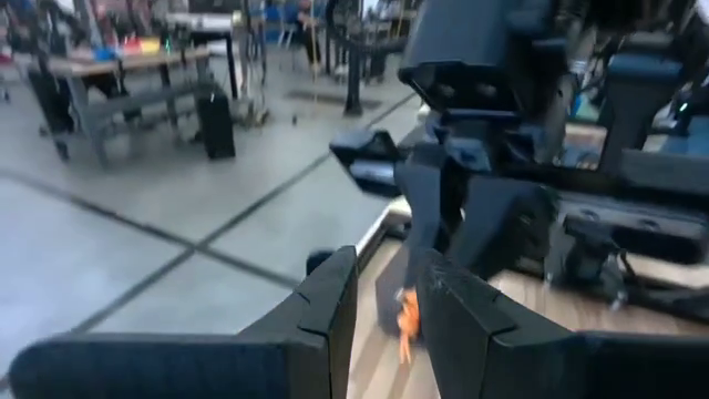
**Question:** How would you describe where the small orange plastic spider at (410,319) is, relative to the fingers, on all three gripper axes, in m?
**Answer:** 0.014 to the right, 0.050 down, 0.037 forward

